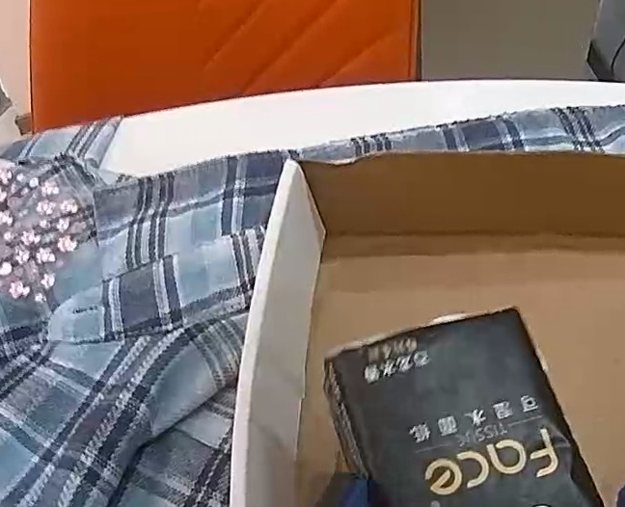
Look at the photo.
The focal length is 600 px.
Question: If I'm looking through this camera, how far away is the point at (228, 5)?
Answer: 44 centimeters

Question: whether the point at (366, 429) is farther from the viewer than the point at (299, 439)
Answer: no

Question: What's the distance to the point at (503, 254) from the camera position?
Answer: 21 centimeters

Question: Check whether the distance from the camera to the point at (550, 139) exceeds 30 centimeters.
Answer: no

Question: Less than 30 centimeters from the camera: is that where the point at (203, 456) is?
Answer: yes

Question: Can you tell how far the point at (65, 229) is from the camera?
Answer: 25 centimeters

